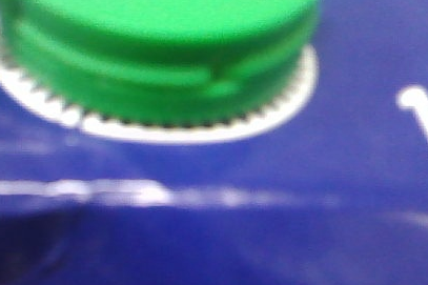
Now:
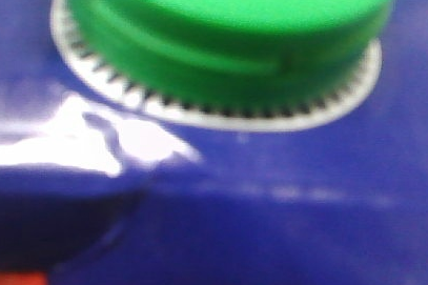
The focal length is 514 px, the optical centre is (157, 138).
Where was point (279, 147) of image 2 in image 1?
moved
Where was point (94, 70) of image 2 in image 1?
moved
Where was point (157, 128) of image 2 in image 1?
moved
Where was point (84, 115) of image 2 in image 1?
moved
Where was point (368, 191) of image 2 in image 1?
moved
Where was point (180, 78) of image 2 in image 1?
moved
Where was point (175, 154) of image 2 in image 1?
moved
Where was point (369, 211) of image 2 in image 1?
moved
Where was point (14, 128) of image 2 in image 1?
moved
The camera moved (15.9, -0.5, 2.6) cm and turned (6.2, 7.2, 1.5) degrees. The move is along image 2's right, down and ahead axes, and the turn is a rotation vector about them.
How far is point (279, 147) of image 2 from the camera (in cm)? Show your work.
Match in image 1: it moved, so can't triangulate
Estimated depth ~ 7.2 cm
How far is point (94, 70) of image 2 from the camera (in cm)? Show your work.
Match in image 1: it moved, so can't triangulate
Estimated depth ~ 7.7 cm
